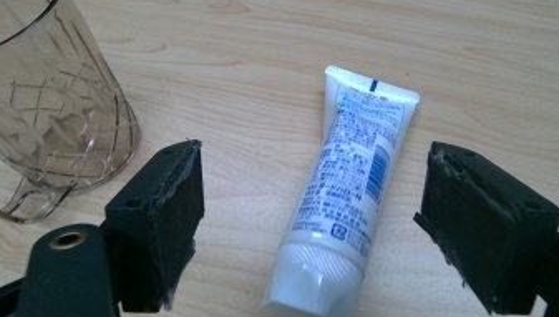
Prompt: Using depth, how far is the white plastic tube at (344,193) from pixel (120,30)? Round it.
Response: About 0.25 metres, straight-line.

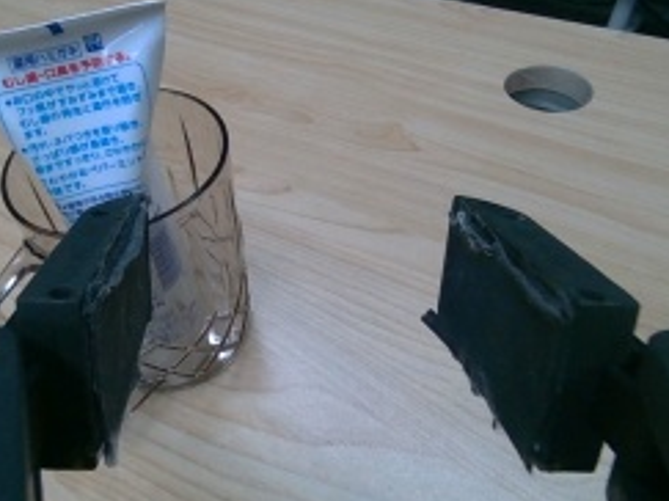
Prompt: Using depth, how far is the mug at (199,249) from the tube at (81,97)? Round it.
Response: About 0.06 metres, straight-line.

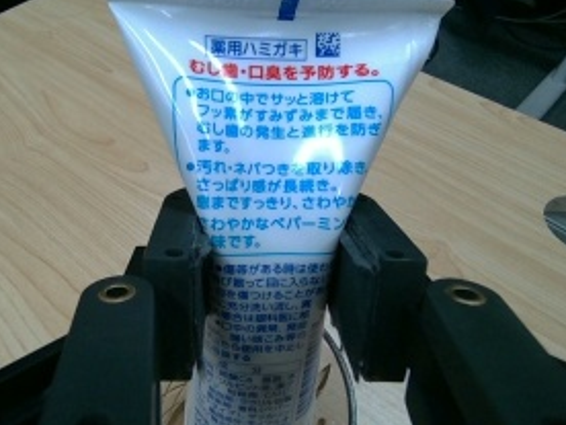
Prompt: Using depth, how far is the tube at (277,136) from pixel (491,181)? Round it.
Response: About 0.29 metres, straight-line.

